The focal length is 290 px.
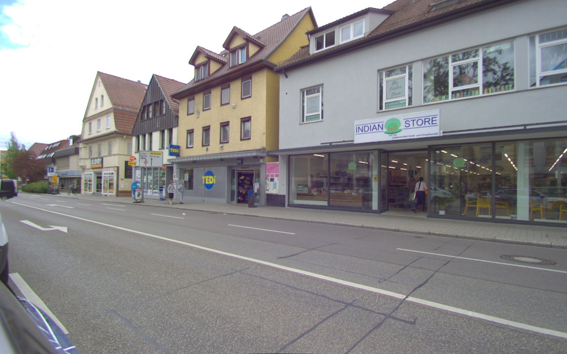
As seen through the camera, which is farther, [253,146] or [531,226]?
[253,146]

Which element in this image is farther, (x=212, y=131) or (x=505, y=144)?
(x=212, y=131)

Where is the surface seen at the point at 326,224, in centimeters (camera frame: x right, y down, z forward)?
(179, 180, 1120)

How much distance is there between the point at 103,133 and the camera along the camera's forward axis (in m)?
36.3

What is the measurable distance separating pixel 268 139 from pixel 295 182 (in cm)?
320

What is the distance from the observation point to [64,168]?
58256 millimetres

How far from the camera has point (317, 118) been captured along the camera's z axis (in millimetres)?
16005

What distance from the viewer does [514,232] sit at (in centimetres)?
874

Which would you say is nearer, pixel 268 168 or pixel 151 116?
pixel 268 168

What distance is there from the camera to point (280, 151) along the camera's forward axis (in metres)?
15.9

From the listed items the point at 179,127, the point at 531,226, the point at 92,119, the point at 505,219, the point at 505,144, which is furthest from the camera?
the point at 92,119

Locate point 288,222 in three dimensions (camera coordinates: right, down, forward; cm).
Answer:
(36, 185, 1201)

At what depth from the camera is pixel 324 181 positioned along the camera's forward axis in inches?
755

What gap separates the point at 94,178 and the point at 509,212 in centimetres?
4279

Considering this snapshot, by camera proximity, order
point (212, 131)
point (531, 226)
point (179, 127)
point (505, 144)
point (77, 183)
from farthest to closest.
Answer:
point (77, 183), point (179, 127), point (212, 131), point (505, 144), point (531, 226)

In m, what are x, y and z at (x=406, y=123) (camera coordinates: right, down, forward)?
(5.13, -2.04, 11.83)

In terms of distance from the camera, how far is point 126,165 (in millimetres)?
34063

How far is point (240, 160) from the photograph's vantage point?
19476 millimetres

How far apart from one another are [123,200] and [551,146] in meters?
31.3

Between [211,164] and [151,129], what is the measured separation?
33.0 ft

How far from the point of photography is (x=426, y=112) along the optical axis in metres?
11.4

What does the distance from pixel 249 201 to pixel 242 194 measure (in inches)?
37.9

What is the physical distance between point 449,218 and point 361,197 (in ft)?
13.7
